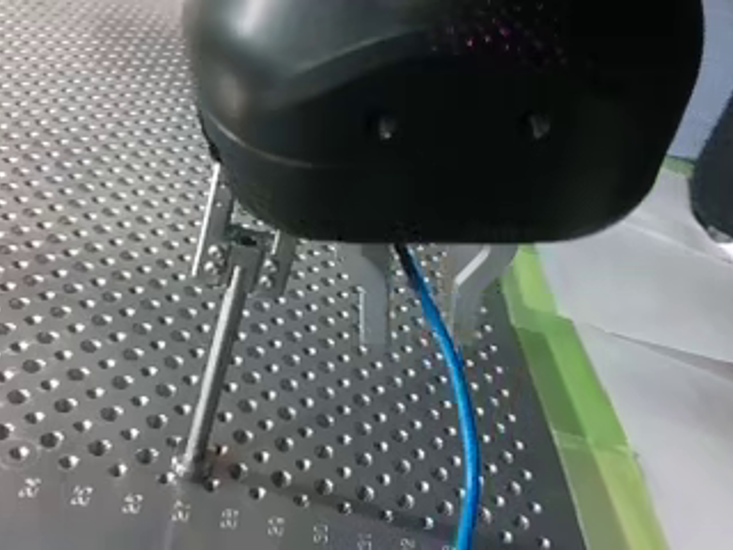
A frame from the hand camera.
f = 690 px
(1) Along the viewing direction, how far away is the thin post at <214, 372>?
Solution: 10.7 inches
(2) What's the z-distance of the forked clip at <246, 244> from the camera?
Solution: 9.6 inches
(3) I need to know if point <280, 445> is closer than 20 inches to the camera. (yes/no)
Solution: yes
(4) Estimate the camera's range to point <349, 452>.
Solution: 13.4 inches
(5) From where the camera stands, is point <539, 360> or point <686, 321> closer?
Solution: point <539, 360>
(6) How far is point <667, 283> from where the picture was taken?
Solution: 25.0 inches
